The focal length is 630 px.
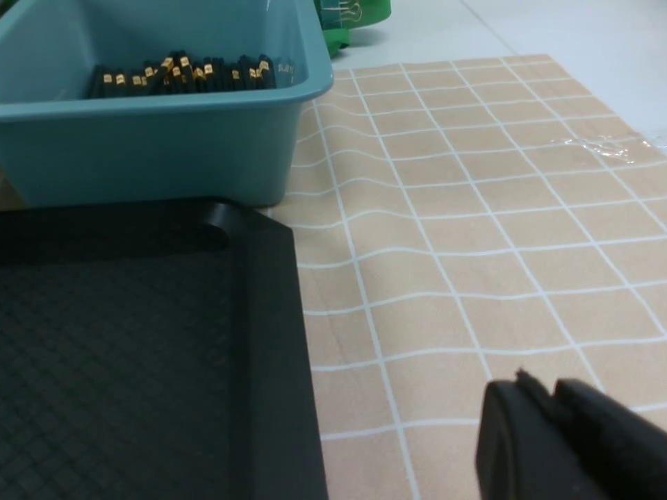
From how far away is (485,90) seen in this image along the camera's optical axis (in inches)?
21.64

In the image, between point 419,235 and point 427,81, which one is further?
point 427,81

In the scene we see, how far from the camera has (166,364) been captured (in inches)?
11.90

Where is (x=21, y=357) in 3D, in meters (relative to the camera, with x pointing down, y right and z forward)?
(0.053, -0.154, 0.305)

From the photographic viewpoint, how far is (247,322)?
11.27 inches

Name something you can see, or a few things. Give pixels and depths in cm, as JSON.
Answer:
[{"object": "checked tan cloth", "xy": [507, 242], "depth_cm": 38.2}]

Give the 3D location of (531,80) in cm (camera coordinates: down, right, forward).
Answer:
(-14.8, 17.3, 56.5)

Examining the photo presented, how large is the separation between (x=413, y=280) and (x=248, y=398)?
0.136 meters

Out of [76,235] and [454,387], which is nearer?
[454,387]

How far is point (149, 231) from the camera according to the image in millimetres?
380

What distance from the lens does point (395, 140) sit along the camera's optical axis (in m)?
0.480

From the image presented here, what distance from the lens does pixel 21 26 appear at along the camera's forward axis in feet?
1.464

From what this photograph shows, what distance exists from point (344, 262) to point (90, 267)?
0.148m

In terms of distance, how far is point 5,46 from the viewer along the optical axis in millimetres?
417

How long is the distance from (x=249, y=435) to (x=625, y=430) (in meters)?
0.169

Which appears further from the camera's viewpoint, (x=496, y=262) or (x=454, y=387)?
(x=496, y=262)

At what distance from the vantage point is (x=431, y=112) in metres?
0.517

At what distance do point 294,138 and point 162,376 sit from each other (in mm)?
165
